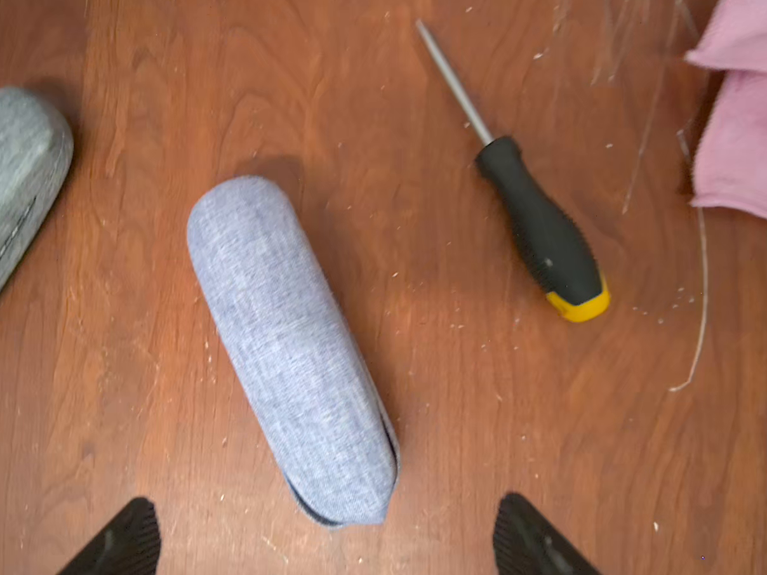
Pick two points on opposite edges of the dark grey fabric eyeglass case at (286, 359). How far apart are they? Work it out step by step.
Real span ≈ 5.6 cm
Opposite edges: (240, 380), (349, 331)
Span in pixels = √((349 - 240)² + (380 - 331)²) = 120 px
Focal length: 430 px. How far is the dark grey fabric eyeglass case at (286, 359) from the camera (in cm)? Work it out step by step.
Depth = focal length · real span / span in pixels = 430 · 5.6 / 120 = 20.1 cm
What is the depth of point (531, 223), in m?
0.195
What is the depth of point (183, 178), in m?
0.249
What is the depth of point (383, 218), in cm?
22.7
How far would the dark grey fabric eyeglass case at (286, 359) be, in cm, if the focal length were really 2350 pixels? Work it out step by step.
Depth = focal length · real span / span in pixels = 2350 · 5.6 / 120 = 109.7 cm
